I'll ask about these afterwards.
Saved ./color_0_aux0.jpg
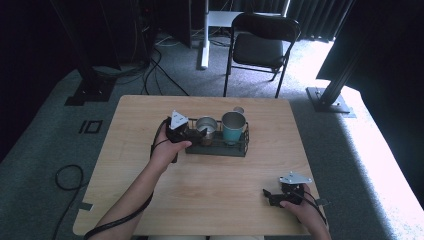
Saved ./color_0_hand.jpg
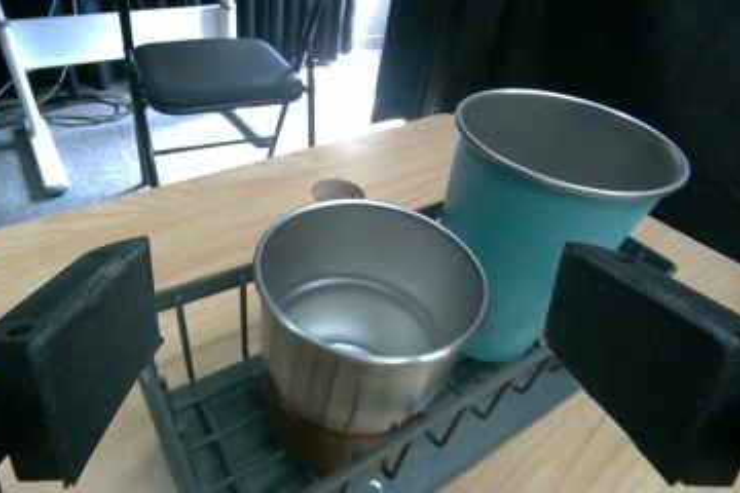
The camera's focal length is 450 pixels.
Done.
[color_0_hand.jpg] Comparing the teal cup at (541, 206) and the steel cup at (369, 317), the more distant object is the steel cup.
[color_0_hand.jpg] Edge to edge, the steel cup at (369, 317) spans 2.8 inches.
